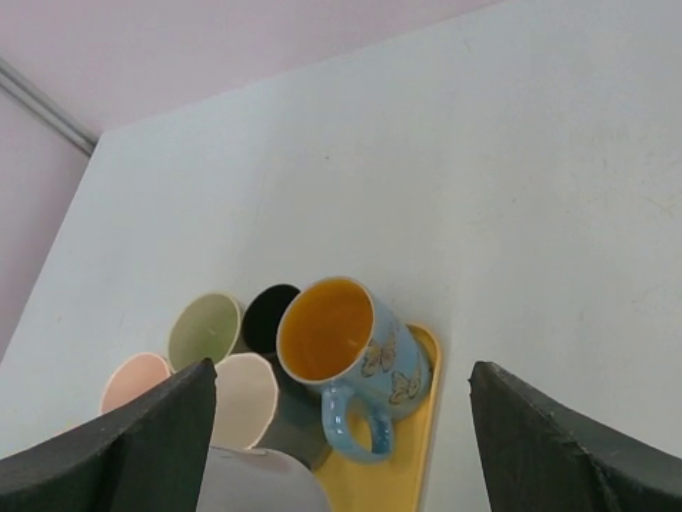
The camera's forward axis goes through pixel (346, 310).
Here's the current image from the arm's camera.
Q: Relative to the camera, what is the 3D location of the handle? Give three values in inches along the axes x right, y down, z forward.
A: (-0.3, 2.3, 15.3)
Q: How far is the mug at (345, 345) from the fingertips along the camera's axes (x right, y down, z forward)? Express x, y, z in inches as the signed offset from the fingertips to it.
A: (0.0, 0.5, 13.1)
